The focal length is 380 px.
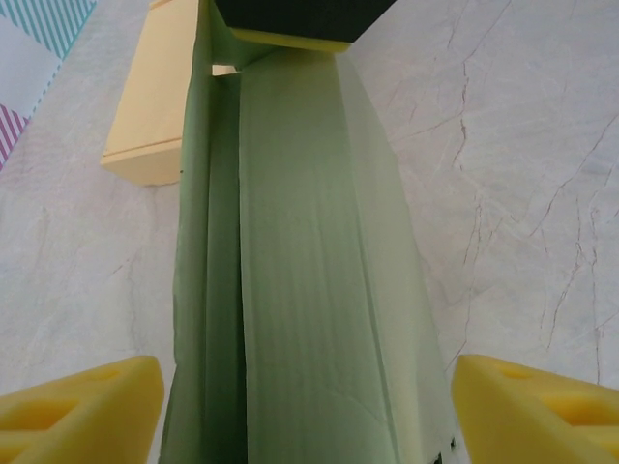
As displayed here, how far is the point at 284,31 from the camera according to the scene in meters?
0.103

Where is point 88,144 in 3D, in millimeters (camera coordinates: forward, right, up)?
(362, -207, 85)

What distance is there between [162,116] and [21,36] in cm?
33.2

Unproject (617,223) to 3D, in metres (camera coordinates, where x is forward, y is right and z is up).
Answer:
(0.162, 0.135, 0.004)

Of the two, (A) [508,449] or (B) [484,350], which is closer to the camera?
(A) [508,449]

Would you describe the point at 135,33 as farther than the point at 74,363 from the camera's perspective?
Yes

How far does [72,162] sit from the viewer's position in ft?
1.194

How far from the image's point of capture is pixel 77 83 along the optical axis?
414 mm

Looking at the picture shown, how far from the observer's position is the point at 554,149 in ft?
0.600

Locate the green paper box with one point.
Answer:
(309,243)

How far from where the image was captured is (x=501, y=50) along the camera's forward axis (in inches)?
8.36

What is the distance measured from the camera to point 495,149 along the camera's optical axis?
19.5 cm

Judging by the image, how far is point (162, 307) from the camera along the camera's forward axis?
254mm

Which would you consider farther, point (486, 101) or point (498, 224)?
point (486, 101)

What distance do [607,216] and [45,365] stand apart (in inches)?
14.36

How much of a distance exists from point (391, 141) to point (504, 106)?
0.201 ft

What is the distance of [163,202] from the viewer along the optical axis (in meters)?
0.289

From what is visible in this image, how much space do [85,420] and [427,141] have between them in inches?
7.92
